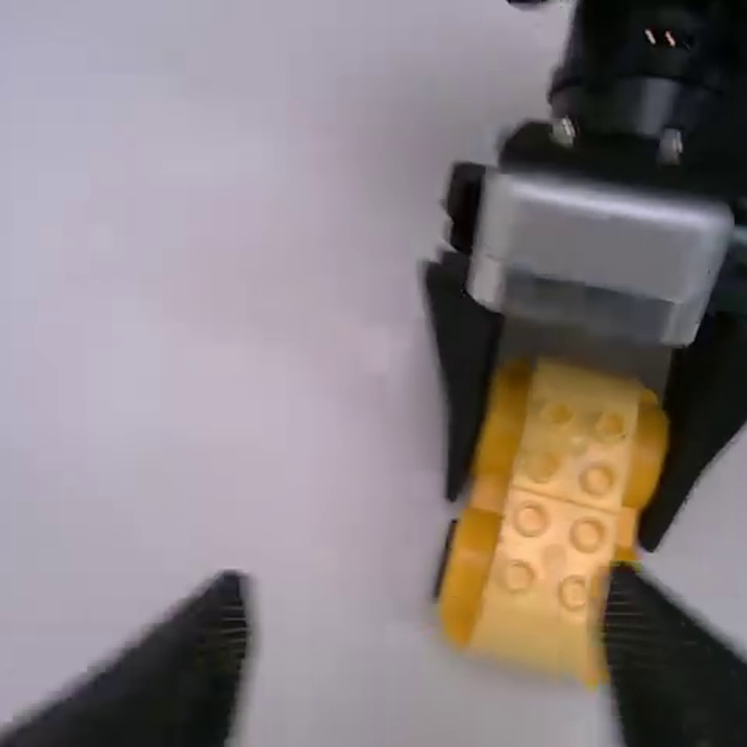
**After a 4cm push forward along its pointing axis, is the end effector still shy of the yellow curved block near column 571, row 450?
A: Yes B: No**
A: Yes

**To get my fingers lined up with the yellow curved block near column 571, row 450, which way and how far do I move sideways?
A: 4.3cm to the left B: 4.3cm to the right**
B: 4.3cm to the right

